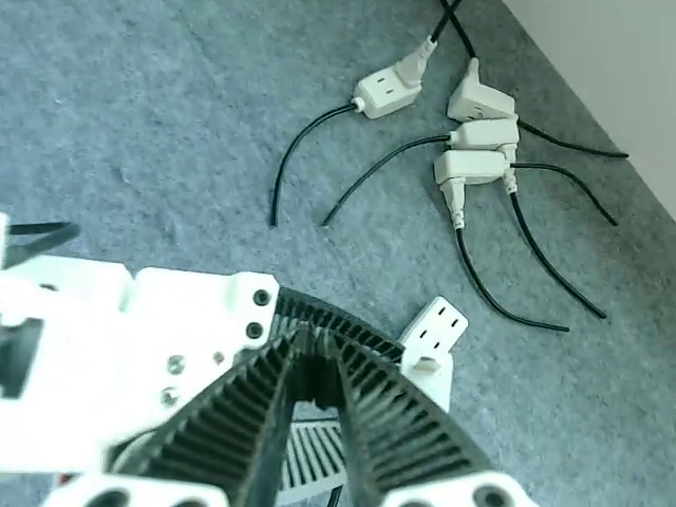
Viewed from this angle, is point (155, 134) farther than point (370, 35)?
No

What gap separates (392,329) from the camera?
33.4 centimetres

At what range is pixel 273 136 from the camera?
35.4 cm

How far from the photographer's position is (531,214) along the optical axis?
39.7 centimetres

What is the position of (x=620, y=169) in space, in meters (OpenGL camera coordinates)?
(0.249, 0.078, -0.440)

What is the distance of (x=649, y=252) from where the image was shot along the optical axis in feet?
1.37

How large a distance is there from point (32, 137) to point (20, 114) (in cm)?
1.9

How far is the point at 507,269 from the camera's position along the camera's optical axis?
37.5cm

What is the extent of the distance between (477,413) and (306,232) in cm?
17.4

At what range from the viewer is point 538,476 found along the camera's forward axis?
329mm

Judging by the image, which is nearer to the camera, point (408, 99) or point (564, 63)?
point (408, 99)

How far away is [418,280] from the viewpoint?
35.1 cm

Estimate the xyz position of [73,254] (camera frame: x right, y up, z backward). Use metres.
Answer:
(-0.168, 0.000, -0.291)

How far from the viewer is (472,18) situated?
1.474 ft

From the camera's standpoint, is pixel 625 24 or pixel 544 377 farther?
pixel 625 24

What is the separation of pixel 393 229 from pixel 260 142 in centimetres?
11.8

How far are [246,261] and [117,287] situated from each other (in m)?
0.19

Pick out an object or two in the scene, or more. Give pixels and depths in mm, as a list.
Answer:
- white socket [437,325]: 322 mm
